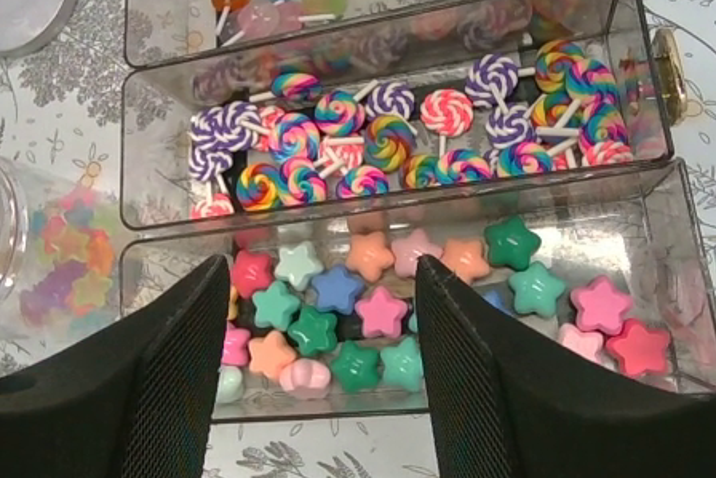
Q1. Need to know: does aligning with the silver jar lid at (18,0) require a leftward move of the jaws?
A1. yes

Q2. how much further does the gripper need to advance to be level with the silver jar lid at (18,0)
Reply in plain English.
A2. In the pointing direction, the distance still to close between the jaws and the silver jar lid at (18,0) is 0.280 m.

